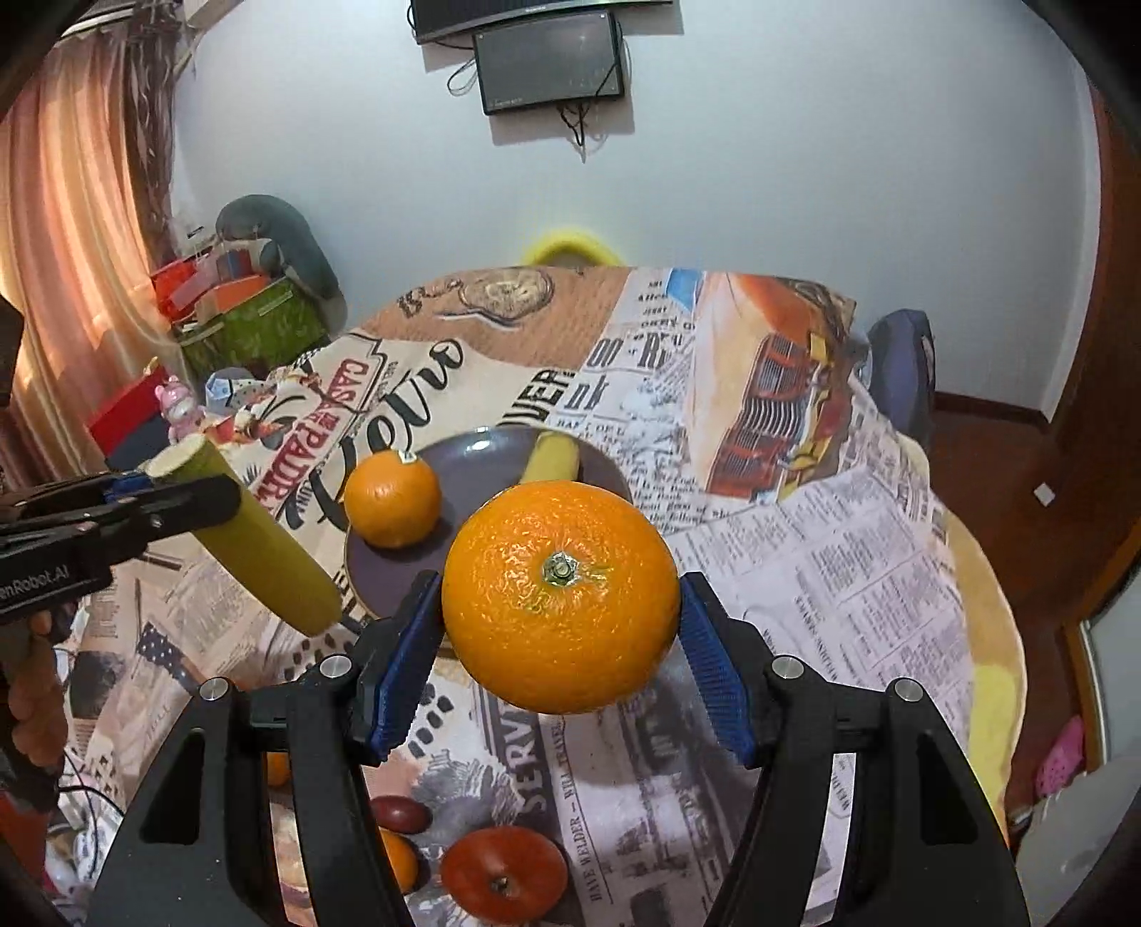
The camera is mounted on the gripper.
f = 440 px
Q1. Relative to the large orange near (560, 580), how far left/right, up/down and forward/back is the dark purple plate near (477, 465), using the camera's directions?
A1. left by 63 millimeters, then up by 30 millimeters, then forward by 244 millimeters

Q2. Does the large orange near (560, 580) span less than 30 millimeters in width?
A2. no

